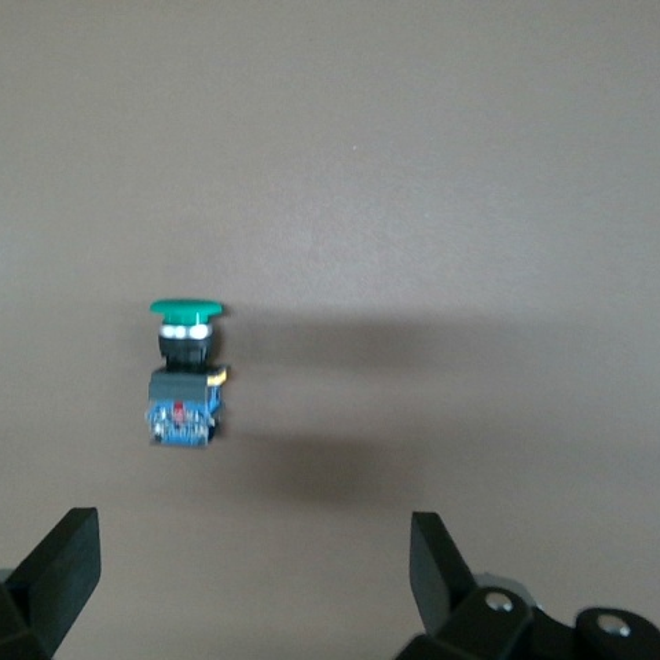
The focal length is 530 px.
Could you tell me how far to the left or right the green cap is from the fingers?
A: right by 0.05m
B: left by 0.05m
B: left by 0.05m

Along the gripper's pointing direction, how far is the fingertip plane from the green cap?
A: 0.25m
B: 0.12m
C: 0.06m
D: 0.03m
B: 0.12m

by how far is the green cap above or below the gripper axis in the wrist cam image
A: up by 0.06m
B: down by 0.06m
A: up by 0.06m

